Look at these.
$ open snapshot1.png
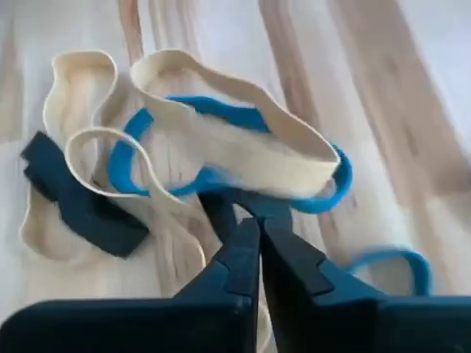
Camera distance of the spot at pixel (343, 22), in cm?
21.0
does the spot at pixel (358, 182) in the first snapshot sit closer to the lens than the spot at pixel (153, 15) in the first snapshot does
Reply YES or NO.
YES.
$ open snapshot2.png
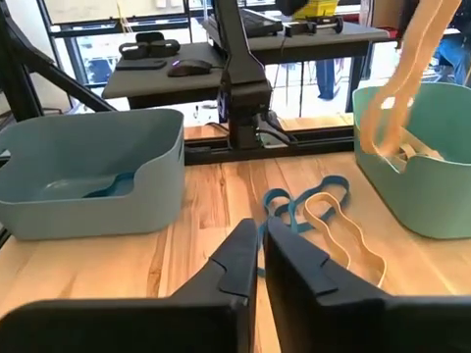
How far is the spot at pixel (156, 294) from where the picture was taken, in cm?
35.0
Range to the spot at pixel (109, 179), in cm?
55.3
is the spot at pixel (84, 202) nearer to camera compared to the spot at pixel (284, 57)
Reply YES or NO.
YES.
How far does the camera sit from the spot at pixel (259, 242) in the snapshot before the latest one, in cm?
8.5
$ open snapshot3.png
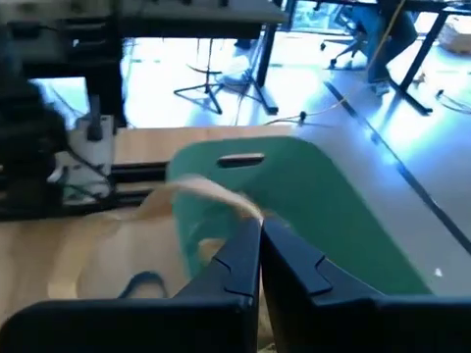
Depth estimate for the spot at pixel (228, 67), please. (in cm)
268.0
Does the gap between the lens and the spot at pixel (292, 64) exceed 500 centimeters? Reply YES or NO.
NO.
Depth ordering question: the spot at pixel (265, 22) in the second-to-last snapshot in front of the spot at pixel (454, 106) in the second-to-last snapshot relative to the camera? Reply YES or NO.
NO.
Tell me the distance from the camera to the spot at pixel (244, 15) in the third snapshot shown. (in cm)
63.9
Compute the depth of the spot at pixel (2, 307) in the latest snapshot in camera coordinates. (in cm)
30.9
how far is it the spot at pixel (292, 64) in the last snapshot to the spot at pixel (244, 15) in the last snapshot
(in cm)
262.2
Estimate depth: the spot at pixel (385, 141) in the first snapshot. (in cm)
18.4
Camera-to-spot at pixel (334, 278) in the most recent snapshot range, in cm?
6.5
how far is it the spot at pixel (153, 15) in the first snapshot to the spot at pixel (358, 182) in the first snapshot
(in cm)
18.6
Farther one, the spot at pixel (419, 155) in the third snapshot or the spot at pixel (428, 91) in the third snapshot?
spot at pixel (428, 91) in the third snapshot
